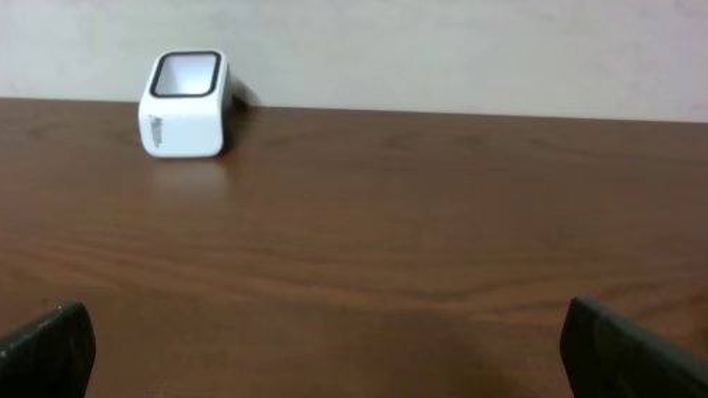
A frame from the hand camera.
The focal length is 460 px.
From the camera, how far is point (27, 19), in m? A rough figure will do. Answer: The camera is 0.57 m from point (27, 19).
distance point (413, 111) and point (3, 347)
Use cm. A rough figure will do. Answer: Best guess: 57 cm.
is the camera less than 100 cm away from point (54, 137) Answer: Yes
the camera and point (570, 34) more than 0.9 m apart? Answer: No
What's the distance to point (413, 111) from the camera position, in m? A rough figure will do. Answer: Estimated at 0.61 m.
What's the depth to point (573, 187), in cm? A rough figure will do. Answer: The depth is 46 cm.
